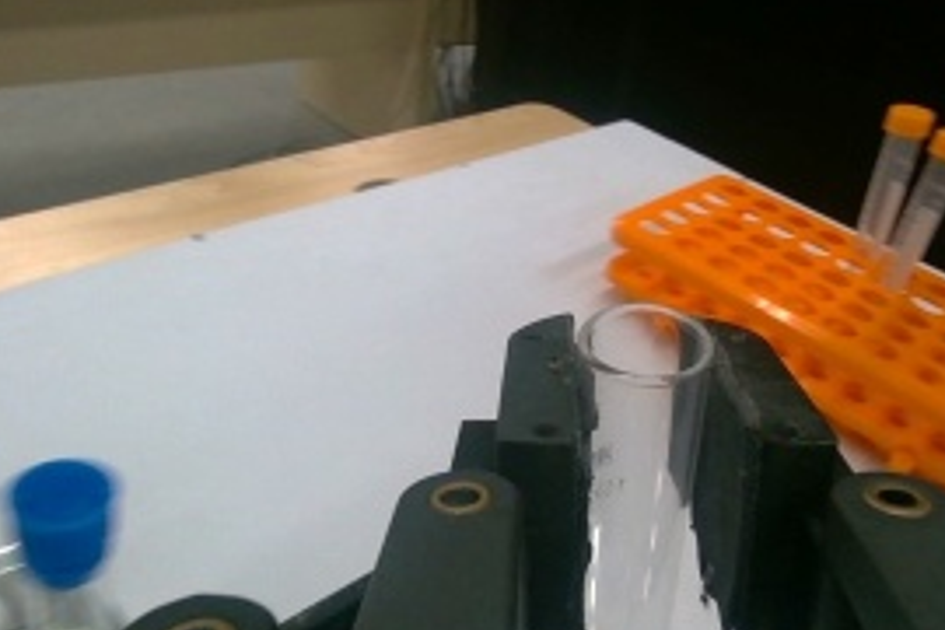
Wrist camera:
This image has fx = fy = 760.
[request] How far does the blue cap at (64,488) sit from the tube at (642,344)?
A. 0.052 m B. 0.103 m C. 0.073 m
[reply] B
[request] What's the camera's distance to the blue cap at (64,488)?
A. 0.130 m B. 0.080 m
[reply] A
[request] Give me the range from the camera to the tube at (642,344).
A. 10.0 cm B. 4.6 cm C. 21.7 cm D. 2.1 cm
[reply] A
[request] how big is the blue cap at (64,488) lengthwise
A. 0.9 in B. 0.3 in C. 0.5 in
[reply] A
